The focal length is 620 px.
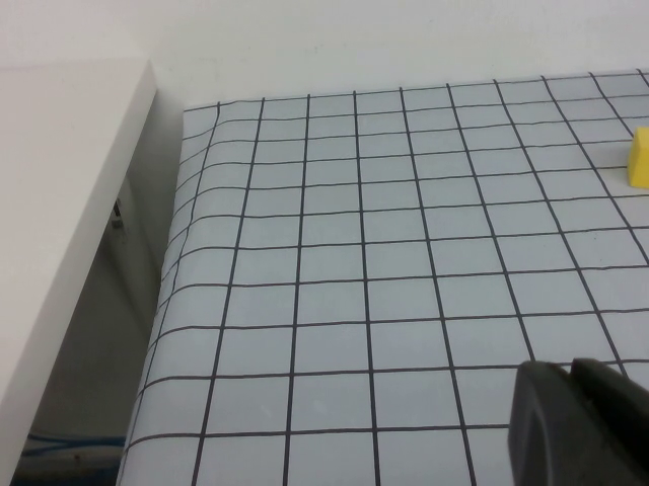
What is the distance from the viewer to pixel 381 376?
1.311 feet

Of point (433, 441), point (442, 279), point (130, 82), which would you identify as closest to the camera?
point (433, 441)

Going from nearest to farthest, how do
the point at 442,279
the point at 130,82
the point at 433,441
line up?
the point at 433,441 < the point at 442,279 < the point at 130,82

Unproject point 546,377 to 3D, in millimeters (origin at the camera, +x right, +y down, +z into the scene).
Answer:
(37, 22, 105)

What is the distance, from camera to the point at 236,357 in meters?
0.418

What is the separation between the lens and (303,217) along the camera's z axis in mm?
535

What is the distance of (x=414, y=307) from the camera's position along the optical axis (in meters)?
0.445

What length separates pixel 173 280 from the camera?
0.488 m

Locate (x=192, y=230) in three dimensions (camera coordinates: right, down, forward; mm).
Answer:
(-116, -16, 531)

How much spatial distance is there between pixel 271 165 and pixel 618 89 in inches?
15.31

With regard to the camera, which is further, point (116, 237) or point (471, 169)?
point (116, 237)

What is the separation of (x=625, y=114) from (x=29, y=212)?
564 mm

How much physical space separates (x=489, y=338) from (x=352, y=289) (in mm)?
106

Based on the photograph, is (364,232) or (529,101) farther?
(529,101)

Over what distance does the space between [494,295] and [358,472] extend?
0.562 feet

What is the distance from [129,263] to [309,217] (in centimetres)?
31.4

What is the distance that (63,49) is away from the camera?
676mm

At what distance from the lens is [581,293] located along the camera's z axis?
1.464ft

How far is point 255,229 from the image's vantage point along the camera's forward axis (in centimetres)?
52.6

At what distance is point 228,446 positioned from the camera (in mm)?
367

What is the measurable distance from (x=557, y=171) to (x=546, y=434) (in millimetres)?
515

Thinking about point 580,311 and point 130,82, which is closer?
point 580,311

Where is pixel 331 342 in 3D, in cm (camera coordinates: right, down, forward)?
(0.3, 6.5, 42.4)
